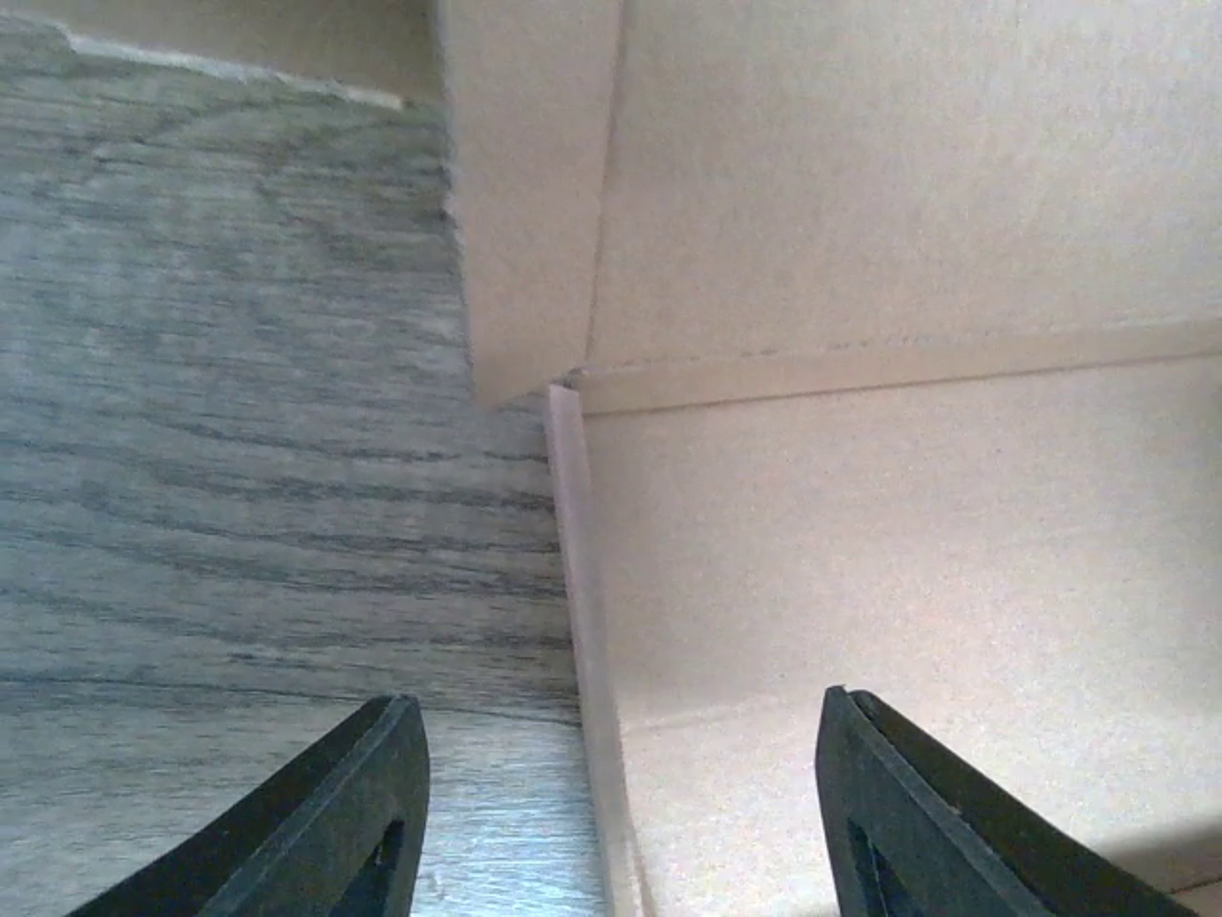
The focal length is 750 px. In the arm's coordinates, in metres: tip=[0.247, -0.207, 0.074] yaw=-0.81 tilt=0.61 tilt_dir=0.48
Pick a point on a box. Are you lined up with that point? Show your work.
Box: at (854, 276)
Going straight down, the gripper lands at: (564, 675)
Gap right in the image ~ 0.046 m
Gap up in the image ~ 0.073 m
Image right, in the arm's axes = (cos(yaw), sin(yaw)) = (cos(-0.81), sin(-0.81)) = (0.689, -0.724)
Image up, in the arm's axes = (-sin(yaw), cos(yaw)) = (0.724, 0.689)
Move = gap right * image right + gap up * image up = 0.046 * (0.689, -0.724) + 0.073 * (0.724, 0.689) = (0.085, 0.017) m
New position = tip + move = (0.247, -0.207) + (0.085, 0.017) = (0.332, -0.190) m
Distance to move = sqrt(0.085**2 + 0.017**2) = 0.087 m
Lined up (within 0.02 m)? 0.087 >= 0.02, so no
